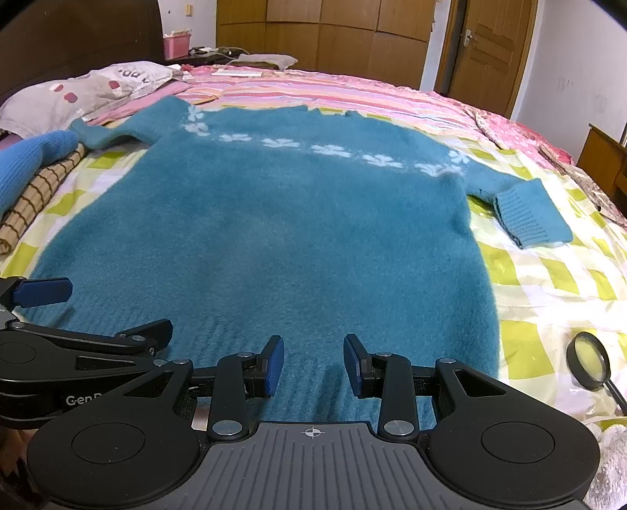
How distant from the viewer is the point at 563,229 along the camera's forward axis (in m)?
0.321

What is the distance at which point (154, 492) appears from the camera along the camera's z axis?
0.033 meters

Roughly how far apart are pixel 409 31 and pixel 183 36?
161.5cm

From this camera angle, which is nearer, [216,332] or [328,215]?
[216,332]

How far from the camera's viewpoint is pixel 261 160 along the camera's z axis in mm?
351

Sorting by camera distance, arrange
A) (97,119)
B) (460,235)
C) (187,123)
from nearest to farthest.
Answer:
(460,235) < (187,123) < (97,119)

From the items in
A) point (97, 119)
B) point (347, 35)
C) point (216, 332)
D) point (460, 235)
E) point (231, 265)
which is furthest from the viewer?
point (347, 35)

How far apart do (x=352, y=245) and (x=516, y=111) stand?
3350 mm

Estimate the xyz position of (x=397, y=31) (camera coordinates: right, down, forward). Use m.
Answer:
(0.629, -1.819, 1.602)

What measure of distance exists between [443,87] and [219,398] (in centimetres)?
314.6

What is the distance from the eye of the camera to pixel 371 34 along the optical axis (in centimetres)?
165.3

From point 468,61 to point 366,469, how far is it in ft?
9.992

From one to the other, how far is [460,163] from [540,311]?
287mm

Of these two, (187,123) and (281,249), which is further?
(187,123)

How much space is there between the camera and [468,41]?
1.739 meters

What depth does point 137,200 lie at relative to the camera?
0.913ft

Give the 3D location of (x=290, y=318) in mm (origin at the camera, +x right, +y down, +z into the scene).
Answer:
(-17, 32, 198)

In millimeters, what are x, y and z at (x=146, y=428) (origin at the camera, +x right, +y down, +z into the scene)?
(-36, 34, 49)

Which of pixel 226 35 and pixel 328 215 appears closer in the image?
pixel 328 215

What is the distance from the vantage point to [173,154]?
340 mm

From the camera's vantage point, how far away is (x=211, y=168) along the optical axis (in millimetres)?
330

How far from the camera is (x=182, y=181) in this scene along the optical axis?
0.306 m

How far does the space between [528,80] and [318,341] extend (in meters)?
3.481
